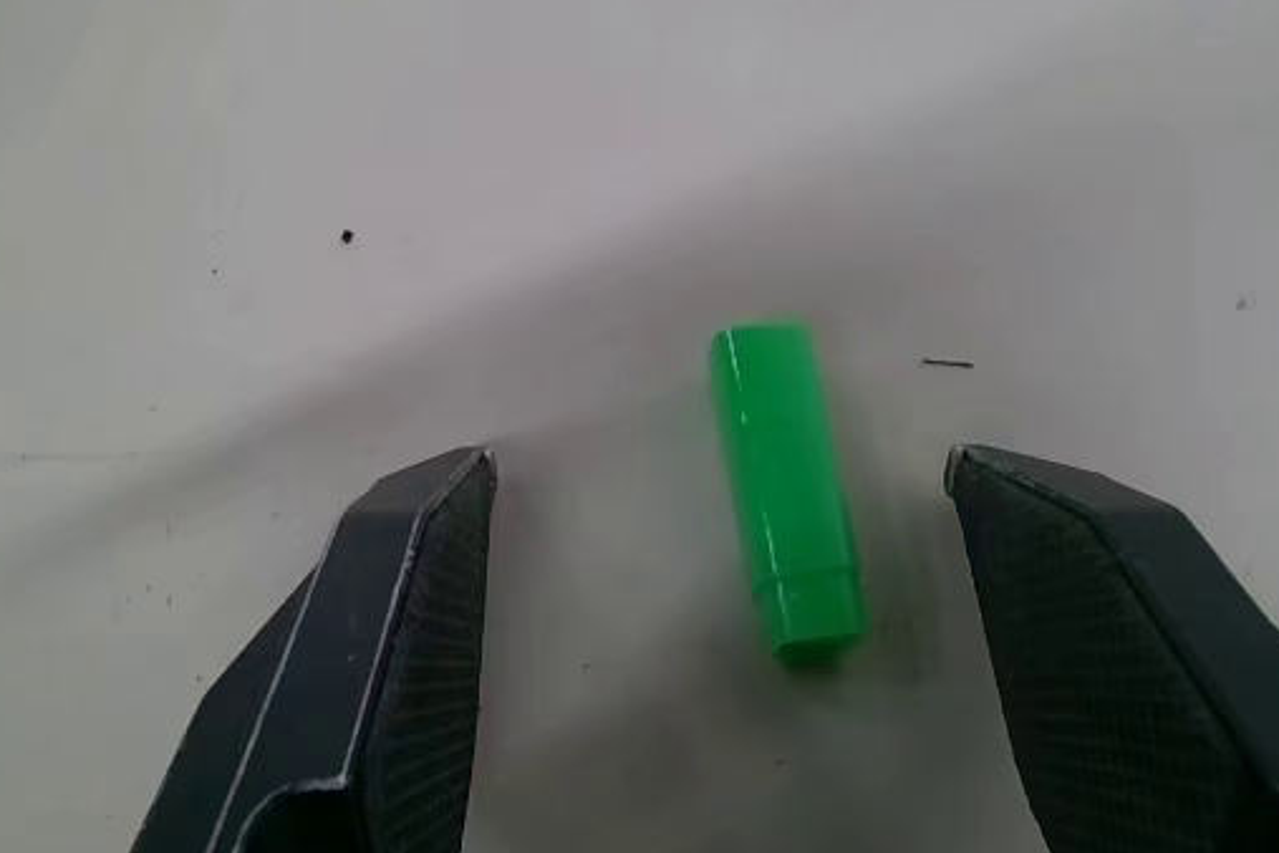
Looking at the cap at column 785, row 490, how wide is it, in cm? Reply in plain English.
The cap at column 785, row 490 measures 1.1 cm across.

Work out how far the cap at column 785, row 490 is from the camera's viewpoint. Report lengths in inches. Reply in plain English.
Along the camera's viewing axis, the cap at column 785, row 490 is 3.9 in out.

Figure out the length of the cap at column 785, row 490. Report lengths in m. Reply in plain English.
The estimate for the length of the cap at column 785, row 490 is 0.036 m.

